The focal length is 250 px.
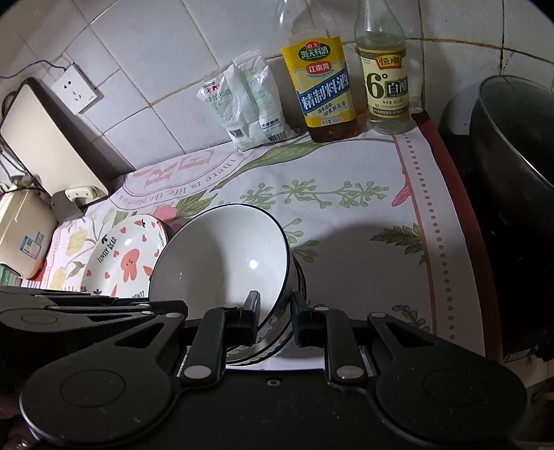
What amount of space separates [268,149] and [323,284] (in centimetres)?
23.2

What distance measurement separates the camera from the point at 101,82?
31.3cm

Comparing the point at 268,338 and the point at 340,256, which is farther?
the point at 340,256

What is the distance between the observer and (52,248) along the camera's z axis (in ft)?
1.74

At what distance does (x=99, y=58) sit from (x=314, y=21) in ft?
1.12

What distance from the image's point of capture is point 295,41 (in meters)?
0.23

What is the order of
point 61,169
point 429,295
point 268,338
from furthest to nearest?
point 61,169
point 429,295
point 268,338

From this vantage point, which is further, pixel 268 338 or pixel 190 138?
pixel 190 138

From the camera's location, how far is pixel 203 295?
0.20 m

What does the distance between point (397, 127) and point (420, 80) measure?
97 mm

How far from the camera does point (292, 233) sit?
11.90 inches

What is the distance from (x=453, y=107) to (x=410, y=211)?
0.24 meters

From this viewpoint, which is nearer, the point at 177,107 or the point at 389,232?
the point at 389,232

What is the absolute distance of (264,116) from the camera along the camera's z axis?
34.7 centimetres

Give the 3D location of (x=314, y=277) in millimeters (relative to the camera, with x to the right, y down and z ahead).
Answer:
(43, 39, 267)

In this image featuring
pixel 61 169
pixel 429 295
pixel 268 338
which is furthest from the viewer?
pixel 61 169

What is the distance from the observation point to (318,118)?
1.056 feet

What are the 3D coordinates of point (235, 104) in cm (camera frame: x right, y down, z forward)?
(-5.5, -19.7, 33.6)

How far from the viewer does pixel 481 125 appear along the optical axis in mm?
190

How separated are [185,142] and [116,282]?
286 mm

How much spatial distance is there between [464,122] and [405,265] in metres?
0.32

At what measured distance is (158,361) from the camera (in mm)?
61

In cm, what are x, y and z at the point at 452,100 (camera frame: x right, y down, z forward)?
(29.2, -22.8, 30.0)
